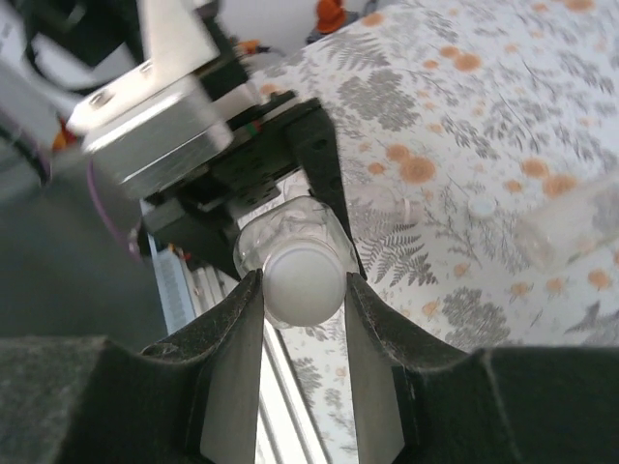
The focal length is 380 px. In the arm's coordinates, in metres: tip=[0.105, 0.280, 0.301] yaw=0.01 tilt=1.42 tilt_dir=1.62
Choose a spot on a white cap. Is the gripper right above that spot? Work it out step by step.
White cap: at (302, 275)
Going straight down, the gripper lands at: (306, 279)
Error right in the picture ≈ 0.000 m
Error up in the picture ≈ -0.001 m
Picture right, in the arm's axes = (cos(yaw), sin(yaw)) = (cos(0.01), sin(0.01)) = (1.000, 0.010)
Picture up, in the arm's axes = (-sin(yaw), cos(yaw)) = (-0.010, 1.000)
Move = error right × picture right + error up × picture up = 0.000 × (1.000, 0.010) + (-0.001) × (-0.010, 1.000) = (0.000, -0.001) m
Target = tip + move = (0.105, 0.280) + (0.000, -0.001) = (0.105, 0.279) m
Length of the move = √(0.000² + (-0.001)²) = 0.001 m
Lined up (within 0.02 m)? 0.001 < 0.02, so yes
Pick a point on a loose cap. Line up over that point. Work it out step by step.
Loose cap: at (481, 206)
Going straight down, the gripper lands at: (306, 279)
Error right in the picture ≈ 0.153 m
Error up in the picture ≈ 0.205 m
Picture right, in the arm's axes = (cos(yaw), sin(yaw)) = (cos(0.01), sin(0.01)) = (1.000, 0.010)
Picture up, in the arm's axes = (-sin(yaw), cos(yaw)) = (-0.010, 1.000)
Move = error right × picture right + error up × picture up = 0.153 × (1.000, 0.010) + 0.205 × (-0.010, 1.000) = (0.151, 0.207) m
Target = tip + move = (0.105, 0.280) + (0.151, 0.207) = (0.256, 0.487) m
Length of the move = √(0.151² + 0.207²) = 0.256 m
Lined up before moving (within 0.02 m)? 0.256 ≥ 0.02, so no
